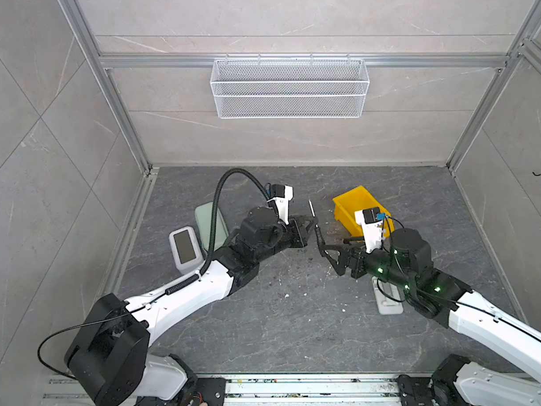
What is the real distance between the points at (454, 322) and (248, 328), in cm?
51.4
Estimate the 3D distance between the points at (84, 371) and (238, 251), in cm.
30.3
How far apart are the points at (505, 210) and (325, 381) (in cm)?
74.6
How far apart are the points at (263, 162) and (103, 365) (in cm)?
93.7
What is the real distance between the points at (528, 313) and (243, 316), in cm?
80.9
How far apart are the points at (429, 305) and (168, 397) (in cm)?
51.6
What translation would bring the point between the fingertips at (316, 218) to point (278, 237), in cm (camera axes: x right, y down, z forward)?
-9.0, 3.1, -10.2
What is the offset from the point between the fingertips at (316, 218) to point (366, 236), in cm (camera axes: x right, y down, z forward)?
9.6, 2.9, -10.6
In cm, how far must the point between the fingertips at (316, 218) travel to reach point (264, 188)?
16.0
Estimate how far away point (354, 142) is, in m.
1.196
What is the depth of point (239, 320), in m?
0.867
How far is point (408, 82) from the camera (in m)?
1.012
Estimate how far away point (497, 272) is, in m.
1.013
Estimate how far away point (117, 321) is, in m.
0.470
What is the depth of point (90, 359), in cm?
43.6
